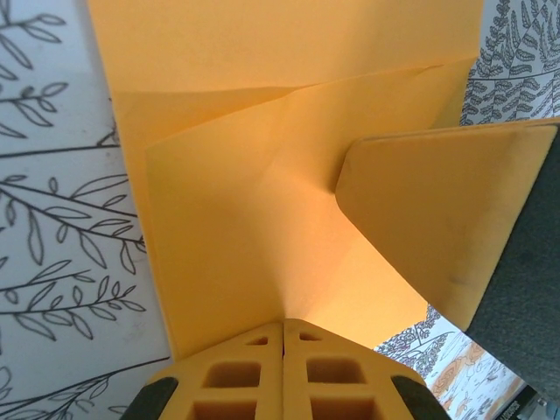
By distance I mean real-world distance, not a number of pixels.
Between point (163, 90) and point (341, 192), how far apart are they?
46 mm

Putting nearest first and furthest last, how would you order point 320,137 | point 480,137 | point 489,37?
point 480,137, point 320,137, point 489,37

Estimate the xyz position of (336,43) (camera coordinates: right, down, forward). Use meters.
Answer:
(0.012, -0.034, 0.070)

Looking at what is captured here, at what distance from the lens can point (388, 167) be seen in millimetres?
69

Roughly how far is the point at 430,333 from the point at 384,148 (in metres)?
0.122

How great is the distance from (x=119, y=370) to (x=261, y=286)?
0.034 metres

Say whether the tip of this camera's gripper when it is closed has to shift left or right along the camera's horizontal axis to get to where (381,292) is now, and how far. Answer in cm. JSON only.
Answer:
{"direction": "right", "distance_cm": 3.4}

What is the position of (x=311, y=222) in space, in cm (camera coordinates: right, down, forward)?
(0.8, 0.3, 8.4)

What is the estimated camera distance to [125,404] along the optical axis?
7.3cm

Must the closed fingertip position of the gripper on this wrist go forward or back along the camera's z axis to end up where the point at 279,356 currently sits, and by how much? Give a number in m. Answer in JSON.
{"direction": "back", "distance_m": 0.022}

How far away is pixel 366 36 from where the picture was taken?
0.242 ft

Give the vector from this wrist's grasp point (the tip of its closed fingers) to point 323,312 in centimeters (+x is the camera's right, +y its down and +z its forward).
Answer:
(1.2, -0.5, 0.8)

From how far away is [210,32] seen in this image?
2.19 inches

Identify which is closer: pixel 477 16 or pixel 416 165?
pixel 416 165

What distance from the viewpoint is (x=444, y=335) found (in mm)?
170

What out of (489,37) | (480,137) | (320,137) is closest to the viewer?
(480,137)

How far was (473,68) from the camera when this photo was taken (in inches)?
3.98

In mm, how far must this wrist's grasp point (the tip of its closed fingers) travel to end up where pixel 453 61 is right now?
89

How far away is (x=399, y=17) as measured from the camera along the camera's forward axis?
0.077m

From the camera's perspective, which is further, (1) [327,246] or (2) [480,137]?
(1) [327,246]

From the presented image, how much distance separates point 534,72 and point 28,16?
0.150 meters

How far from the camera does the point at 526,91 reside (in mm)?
125

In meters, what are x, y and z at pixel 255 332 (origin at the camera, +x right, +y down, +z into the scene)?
(-0.005, 0.030, 0.083)

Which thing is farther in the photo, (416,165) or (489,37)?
(489,37)

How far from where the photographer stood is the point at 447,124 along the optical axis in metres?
0.103

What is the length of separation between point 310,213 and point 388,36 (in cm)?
4.4

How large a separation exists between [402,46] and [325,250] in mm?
53
